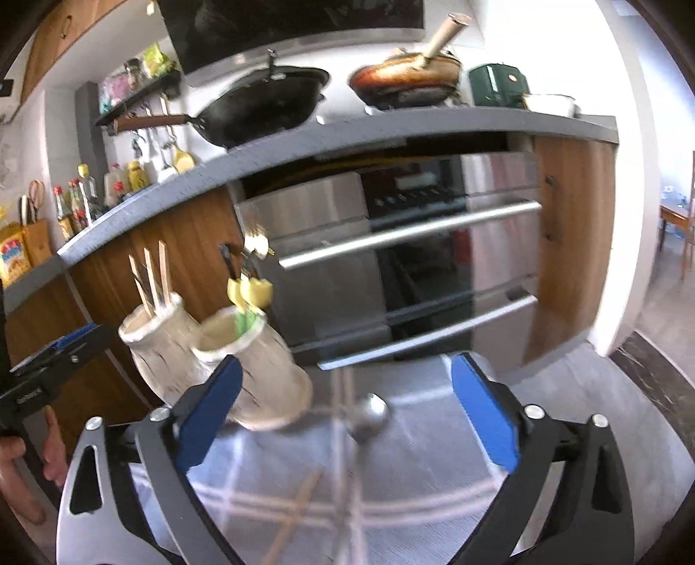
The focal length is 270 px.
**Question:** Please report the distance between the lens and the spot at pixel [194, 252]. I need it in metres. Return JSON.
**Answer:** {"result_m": 0.410}

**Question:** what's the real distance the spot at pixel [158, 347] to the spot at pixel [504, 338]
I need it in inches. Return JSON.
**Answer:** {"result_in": 28.0}

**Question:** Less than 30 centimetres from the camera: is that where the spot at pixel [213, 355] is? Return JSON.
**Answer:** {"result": true}

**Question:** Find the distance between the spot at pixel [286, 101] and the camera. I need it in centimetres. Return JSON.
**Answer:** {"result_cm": 48.8}

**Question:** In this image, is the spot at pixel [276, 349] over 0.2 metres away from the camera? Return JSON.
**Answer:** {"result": true}

